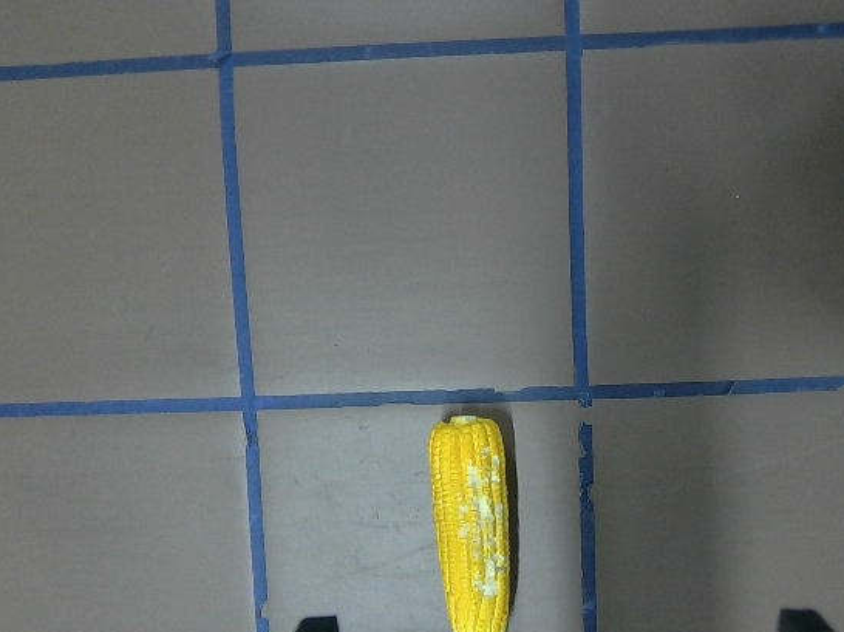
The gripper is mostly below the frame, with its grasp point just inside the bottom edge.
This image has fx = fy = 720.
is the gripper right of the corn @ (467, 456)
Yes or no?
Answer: yes
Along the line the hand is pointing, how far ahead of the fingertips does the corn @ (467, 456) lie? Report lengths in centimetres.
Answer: That'd be 30.8 centimetres.
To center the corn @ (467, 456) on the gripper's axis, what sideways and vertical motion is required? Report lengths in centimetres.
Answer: Go 3.4 centimetres left and 3.2 centimetres down.
